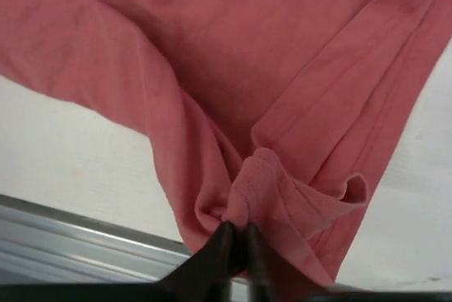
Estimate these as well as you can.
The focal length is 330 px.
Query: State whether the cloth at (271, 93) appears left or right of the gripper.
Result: right
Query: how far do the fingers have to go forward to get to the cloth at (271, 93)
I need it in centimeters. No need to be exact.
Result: 12
